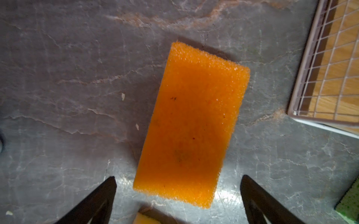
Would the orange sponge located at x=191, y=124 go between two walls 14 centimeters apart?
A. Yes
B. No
A
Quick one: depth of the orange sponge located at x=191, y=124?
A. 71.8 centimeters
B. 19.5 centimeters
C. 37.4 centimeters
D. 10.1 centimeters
D
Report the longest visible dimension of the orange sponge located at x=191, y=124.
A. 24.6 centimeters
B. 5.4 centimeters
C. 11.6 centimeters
C
